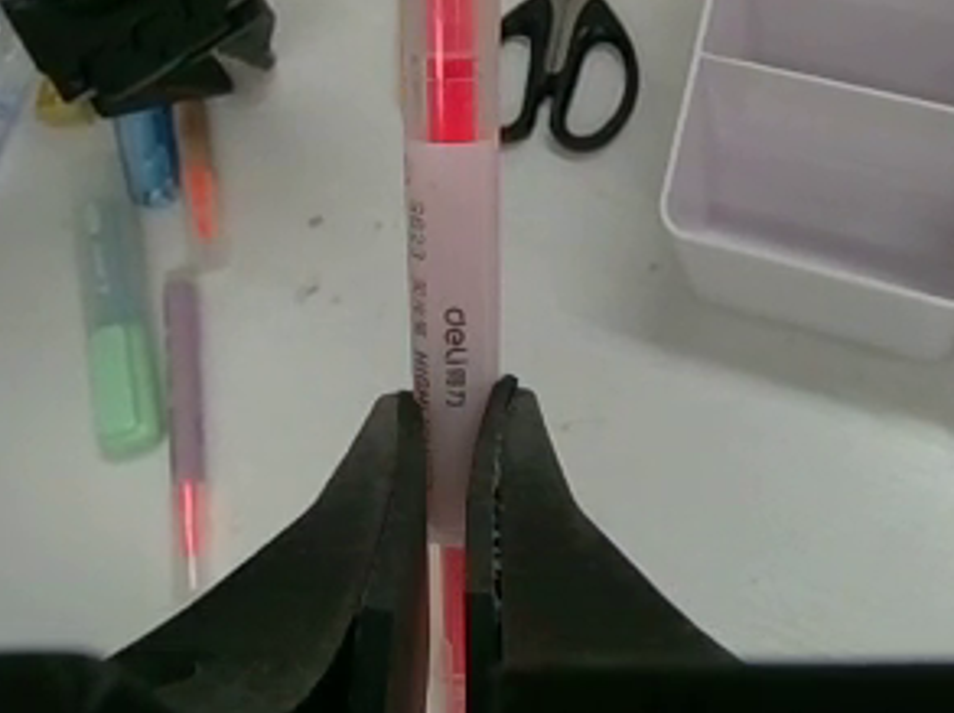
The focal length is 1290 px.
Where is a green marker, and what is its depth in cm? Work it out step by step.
Location: (109, 229)
Opposite edges: (103, 199), (132, 458)
Size in the image = √((132 - 103)² + (458 - 199)²) = 261 px
Actual size ≈ 10.0 cm
Depth = focal length · actual size / size in the image = 1290 · 10.0 / 261 = 49.4 cm
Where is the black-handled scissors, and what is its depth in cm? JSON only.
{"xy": [564, 24], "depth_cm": 48.0}
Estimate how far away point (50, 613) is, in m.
0.454
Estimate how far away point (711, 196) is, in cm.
42.8
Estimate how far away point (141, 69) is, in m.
0.414
